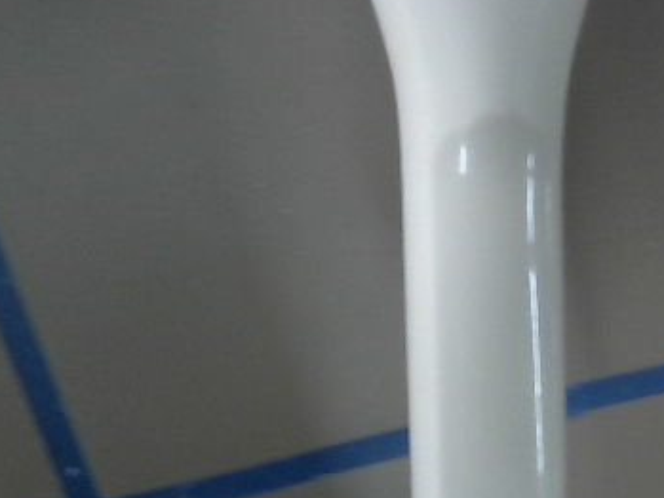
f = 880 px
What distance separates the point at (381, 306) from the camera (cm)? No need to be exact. It's 26 centimeters away.
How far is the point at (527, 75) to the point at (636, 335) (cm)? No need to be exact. Close to 15 centimeters.
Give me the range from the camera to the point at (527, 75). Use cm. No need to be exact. Its depth is about 13 centimeters.
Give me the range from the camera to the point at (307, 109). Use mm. Roughly 241 millimeters.
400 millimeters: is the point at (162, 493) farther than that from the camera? No
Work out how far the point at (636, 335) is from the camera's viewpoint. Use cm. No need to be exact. Maybe 26 centimeters.
